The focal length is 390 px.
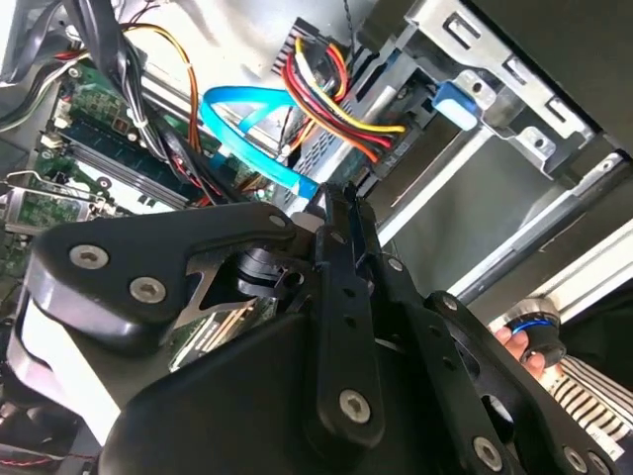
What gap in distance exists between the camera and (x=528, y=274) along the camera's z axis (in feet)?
0.550

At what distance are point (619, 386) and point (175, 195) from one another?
732 millimetres

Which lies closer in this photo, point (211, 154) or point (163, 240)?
point (163, 240)

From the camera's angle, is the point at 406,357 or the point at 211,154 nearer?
the point at 406,357

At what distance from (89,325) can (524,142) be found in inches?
6.06

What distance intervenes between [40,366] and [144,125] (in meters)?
0.175

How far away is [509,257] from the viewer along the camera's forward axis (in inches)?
6.66

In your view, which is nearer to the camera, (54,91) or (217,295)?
(217,295)

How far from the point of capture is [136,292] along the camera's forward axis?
0.068 metres

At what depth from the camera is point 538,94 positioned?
128 mm

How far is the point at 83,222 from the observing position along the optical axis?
76 millimetres

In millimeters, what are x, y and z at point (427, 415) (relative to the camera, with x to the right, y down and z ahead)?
(21, 34, 74)

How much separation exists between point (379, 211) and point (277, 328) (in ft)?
0.340

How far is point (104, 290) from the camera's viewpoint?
6.5 centimetres

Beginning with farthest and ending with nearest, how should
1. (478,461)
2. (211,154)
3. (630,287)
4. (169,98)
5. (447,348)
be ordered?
1. (630,287)
2. (169,98)
3. (211,154)
4. (447,348)
5. (478,461)

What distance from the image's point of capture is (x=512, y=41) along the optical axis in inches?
4.51

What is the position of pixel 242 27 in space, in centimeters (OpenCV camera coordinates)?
(-4.9, -14.1, 26.5)

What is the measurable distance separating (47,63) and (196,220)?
243 millimetres

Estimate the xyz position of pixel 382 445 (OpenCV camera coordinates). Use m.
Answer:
(0.011, 0.035, 0.066)

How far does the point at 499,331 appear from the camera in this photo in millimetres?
415

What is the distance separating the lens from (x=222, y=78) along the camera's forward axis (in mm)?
283

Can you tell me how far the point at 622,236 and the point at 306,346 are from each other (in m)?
0.429

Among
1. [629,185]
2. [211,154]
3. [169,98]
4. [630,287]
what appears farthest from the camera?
[630,287]
